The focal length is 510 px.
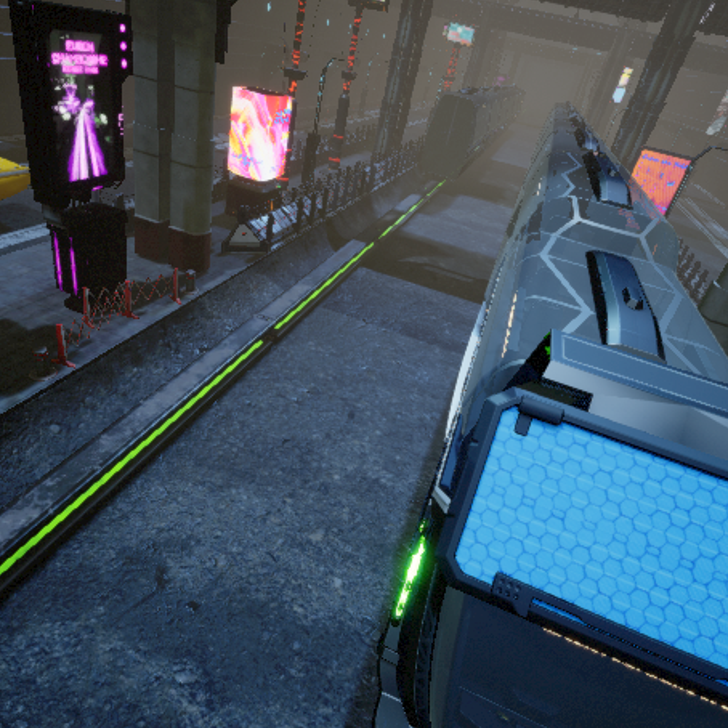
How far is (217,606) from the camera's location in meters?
7.89

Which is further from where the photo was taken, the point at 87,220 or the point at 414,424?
the point at 414,424

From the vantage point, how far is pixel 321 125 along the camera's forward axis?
40411 millimetres

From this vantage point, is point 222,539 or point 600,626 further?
point 222,539

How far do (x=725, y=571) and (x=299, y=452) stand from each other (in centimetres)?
851

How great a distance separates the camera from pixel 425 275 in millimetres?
20692

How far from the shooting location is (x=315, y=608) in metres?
8.19

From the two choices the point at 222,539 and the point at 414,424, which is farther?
the point at 414,424

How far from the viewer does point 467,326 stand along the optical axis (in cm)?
1752

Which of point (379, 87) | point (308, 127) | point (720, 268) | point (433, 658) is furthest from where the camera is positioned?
point (379, 87)

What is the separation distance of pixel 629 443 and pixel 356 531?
6944 millimetres

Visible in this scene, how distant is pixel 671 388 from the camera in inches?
149

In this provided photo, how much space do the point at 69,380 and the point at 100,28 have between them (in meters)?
6.71

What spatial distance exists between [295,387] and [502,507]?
9.73 metres

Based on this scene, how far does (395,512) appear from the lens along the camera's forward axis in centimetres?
1010

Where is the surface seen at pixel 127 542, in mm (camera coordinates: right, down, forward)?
(-3841, 2871, 8434)

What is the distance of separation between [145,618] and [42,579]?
1666mm

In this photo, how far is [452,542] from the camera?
11.1ft

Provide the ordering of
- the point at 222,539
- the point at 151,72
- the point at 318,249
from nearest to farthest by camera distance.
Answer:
the point at 222,539
the point at 151,72
the point at 318,249

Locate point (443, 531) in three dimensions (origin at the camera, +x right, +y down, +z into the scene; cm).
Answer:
(52, 109, 345)

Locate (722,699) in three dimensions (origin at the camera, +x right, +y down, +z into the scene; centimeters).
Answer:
(206, 192, 309)

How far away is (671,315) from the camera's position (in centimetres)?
637

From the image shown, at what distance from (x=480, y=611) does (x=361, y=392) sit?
7.70m
